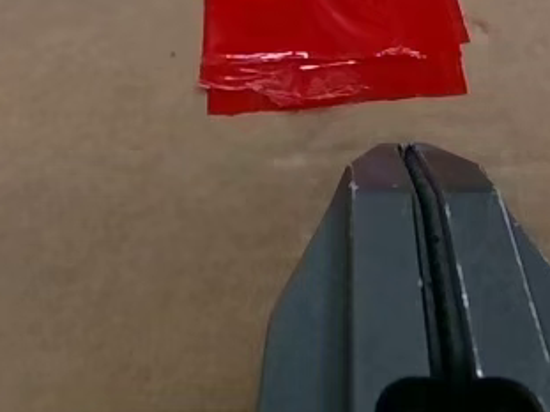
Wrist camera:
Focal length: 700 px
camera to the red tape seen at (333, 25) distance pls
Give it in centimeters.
Roughly 12.0 cm
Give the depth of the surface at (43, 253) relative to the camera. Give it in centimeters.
Roughly 10.3 cm
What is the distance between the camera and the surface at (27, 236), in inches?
Roughly 4.2 in
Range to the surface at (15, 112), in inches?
Roughly 4.7 in
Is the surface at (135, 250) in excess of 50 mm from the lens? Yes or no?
Yes
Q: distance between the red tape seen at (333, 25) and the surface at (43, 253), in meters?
Roughly 0.059 m
